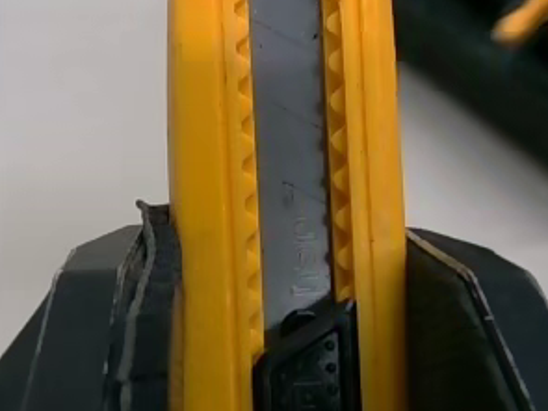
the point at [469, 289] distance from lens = 7 cm.
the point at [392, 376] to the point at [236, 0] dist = 5 cm.
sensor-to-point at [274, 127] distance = 10 cm.
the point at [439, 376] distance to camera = 8 cm.
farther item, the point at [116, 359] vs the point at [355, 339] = The point at [355, 339].
